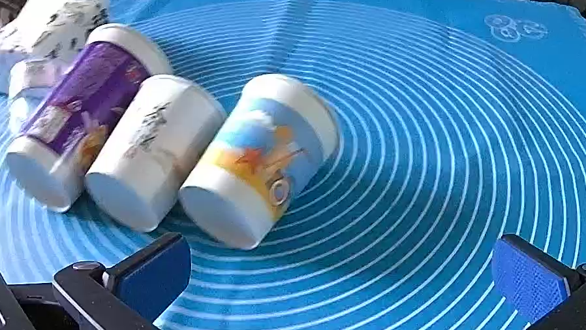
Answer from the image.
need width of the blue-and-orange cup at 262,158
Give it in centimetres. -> Approximately 5.3 cm.
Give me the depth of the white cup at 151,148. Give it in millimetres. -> Approximately 244 mm.
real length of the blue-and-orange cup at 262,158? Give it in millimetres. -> Approximately 97 mm.
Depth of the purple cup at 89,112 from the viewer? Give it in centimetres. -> Approximately 26.8 cm.
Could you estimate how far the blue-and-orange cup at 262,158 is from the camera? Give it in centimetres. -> Approximately 23.9 cm.
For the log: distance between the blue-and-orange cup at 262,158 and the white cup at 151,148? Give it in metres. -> Approximately 0.062 m.
